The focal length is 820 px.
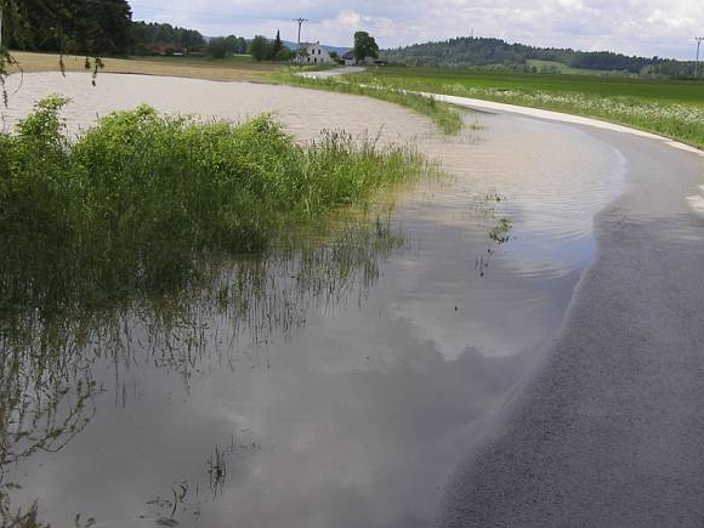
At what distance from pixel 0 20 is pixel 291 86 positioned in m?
64.9

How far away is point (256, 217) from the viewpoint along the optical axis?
11.7 m

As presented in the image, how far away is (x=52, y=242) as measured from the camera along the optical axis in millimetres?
9178

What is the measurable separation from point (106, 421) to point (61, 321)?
6.73 ft

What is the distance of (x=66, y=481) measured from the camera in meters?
4.86

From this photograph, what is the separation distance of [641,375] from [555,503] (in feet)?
7.70

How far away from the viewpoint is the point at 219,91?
174 feet

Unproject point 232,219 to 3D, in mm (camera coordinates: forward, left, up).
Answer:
(11329, 1630, 618)

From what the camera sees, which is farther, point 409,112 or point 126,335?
point 409,112

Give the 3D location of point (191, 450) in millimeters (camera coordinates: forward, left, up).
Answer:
(5284, 1006, -1169)

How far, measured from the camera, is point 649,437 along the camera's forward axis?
543 cm

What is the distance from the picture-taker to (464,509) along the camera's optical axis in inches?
180

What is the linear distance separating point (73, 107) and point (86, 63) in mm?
24346

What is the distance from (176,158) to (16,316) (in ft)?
22.1

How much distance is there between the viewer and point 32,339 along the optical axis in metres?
6.96

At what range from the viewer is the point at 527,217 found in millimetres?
14653

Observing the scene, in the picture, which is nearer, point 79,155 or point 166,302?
point 166,302

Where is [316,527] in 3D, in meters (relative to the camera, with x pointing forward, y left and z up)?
(4.42, 0.19, -1.38)

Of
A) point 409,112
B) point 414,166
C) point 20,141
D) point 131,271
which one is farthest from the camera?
point 409,112

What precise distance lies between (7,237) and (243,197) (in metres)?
4.00

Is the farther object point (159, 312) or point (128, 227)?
point (128, 227)

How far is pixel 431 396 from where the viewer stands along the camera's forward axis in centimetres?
630

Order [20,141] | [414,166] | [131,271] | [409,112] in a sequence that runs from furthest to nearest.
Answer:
[409,112] → [414,166] → [20,141] → [131,271]
